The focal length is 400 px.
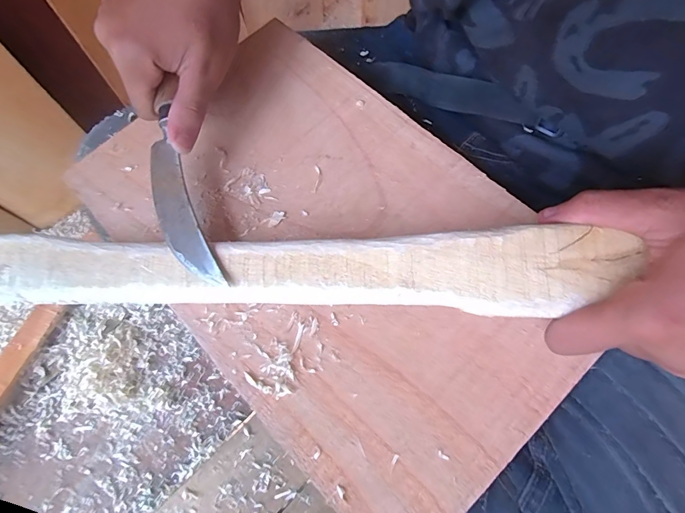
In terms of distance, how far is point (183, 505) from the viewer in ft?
1.270

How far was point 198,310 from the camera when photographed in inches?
9.41

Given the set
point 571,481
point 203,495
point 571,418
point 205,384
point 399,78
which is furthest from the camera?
point 205,384

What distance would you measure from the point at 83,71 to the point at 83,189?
8.21 inches

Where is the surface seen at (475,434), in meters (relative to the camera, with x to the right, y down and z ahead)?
(0.069, 0.093, 0.214)

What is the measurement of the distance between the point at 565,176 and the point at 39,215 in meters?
0.532

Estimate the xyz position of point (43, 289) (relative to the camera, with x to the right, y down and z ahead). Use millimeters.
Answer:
(-185, 20, 241)

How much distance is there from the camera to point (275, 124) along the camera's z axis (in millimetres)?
288

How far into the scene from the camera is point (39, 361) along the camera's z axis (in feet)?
1.383

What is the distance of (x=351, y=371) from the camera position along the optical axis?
0.226 m

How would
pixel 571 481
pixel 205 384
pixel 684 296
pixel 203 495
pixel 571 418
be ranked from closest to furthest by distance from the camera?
1. pixel 684 296
2. pixel 571 481
3. pixel 571 418
4. pixel 203 495
5. pixel 205 384

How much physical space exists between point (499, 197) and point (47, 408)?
48.4 centimetres

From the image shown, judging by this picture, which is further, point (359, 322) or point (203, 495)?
point (203, 495)

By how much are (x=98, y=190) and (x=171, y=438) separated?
274 millimetres

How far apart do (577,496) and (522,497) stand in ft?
0.082

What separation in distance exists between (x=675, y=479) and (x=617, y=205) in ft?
0.464

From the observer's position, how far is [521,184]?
0.992 feet

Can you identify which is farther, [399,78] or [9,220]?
[9,220]

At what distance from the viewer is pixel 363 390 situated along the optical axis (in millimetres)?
222

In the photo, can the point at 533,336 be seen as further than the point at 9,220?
No

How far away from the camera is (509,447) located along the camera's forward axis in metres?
0.212

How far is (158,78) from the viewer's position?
24.1cm

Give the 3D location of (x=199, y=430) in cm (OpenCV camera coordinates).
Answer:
(-15.1, 18.1, 41.6)
